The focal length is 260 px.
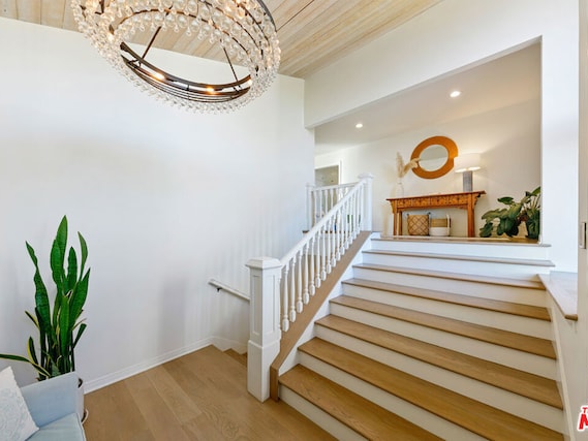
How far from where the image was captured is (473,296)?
2.09 m

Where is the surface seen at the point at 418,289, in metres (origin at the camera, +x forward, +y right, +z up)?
(2.33, 1.12, -0.62)

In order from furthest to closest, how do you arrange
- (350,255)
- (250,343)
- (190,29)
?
(350,255) > (250,343) > (190,29)

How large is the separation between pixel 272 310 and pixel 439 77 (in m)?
2.88

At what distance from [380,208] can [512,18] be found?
3805 millimetres

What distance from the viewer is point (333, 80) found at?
3698 mm

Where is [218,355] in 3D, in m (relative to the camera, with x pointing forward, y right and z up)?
(2.69, -0.78, -1.39)

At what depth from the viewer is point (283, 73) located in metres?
3.81

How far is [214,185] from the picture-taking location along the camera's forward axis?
3.01m

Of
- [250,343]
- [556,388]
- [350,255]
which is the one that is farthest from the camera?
[350,255]

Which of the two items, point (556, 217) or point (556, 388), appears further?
point (556, 217)

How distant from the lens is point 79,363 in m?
2.18

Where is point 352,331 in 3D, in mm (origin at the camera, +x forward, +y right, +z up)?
(2115, 481, -899)

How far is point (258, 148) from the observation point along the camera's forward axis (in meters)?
3.45

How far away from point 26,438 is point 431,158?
588 centimetres

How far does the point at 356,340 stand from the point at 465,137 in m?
4.40

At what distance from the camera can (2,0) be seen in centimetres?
186

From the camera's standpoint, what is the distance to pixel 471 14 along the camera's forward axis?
2.48 m

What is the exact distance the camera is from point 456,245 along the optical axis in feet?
8.65

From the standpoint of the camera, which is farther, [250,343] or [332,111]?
[332,111]

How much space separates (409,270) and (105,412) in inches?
109

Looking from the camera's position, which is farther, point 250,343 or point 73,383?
point 250,343

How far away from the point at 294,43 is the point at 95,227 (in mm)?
2876
